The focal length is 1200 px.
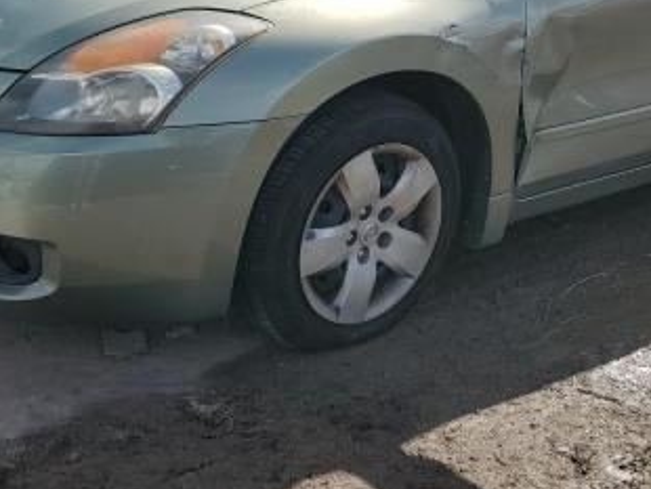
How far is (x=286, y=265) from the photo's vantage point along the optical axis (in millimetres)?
3198

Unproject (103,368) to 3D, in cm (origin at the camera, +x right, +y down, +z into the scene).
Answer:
(-61, 34, 335)

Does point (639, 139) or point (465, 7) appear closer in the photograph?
point (465, 7)

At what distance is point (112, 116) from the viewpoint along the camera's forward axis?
2892mm

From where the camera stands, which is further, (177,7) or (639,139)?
(639,139)

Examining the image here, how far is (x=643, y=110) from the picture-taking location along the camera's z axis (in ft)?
13.0

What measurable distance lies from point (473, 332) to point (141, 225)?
1209mm

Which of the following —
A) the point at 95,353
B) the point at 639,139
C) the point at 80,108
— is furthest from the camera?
the point at 639,139

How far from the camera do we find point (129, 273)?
3.01m

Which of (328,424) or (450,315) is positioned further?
(450,315)

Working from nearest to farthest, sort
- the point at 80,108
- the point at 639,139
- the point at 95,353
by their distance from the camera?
the point at 80,108
the point at 95,353
the point at 639,139

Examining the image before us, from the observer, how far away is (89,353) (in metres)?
3.41

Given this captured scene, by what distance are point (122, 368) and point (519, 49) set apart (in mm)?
1465

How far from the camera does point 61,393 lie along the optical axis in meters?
3.21

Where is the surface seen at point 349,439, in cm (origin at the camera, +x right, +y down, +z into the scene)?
(6, 49, 309)

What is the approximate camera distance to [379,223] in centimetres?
340

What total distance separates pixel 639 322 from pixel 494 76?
997mm

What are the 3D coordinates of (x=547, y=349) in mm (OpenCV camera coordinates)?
(675, 319, 3645)

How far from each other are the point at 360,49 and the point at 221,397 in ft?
3.26

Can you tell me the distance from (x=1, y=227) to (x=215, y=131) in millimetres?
563

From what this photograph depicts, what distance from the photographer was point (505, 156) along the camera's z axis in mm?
3606

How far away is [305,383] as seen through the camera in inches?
131

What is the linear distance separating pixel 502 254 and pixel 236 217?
1495 mm
